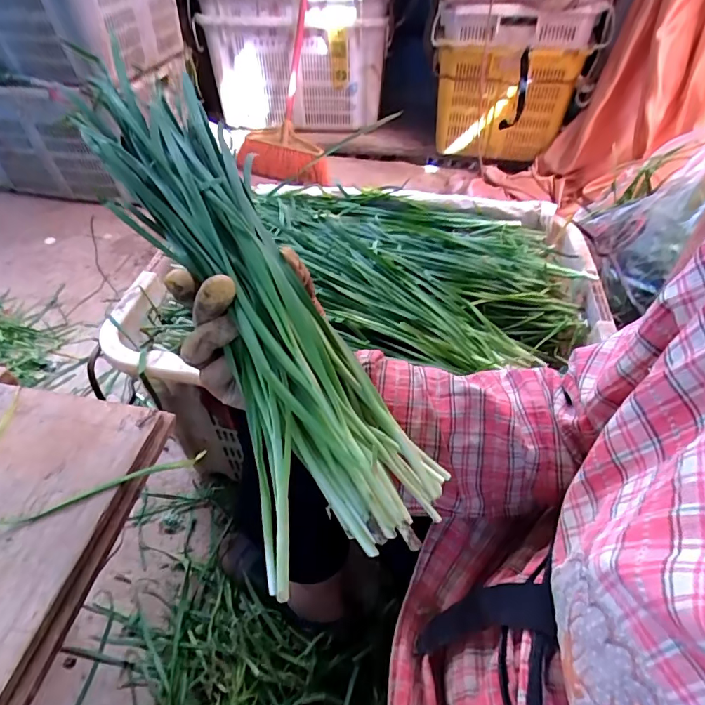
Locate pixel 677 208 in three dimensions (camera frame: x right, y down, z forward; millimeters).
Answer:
(506, -225, 716)

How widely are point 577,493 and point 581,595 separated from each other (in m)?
0.07

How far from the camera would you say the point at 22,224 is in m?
1.38

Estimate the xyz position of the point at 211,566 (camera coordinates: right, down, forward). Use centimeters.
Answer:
(-22.2, 33.7, 72.3)

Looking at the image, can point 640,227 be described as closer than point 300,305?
No

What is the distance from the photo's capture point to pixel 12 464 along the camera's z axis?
0.42 m

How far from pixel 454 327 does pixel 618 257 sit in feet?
1.41

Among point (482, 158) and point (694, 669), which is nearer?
point (694, 669)

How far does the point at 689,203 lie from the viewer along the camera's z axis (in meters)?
0.70

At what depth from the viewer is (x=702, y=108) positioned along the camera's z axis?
1.19 metres

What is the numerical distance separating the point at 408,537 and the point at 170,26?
153.0cm

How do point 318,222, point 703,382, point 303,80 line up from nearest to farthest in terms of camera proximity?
point 703,382 < point 318,222 < point 303,80

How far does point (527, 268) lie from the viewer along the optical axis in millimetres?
687

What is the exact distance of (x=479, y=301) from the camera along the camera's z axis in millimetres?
634

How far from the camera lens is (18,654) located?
12.78 inches

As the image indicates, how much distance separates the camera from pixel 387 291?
0.59m

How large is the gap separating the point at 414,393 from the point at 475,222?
20.64 inches

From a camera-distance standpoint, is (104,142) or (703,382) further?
(104,142)

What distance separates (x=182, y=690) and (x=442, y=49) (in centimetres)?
162.2

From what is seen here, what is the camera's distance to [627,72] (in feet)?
4.08

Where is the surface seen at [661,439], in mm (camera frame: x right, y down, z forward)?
(158, 45, 235)

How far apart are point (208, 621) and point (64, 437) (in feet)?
1.21

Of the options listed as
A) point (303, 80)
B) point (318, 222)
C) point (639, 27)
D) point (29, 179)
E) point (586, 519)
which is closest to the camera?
point (586, 519)
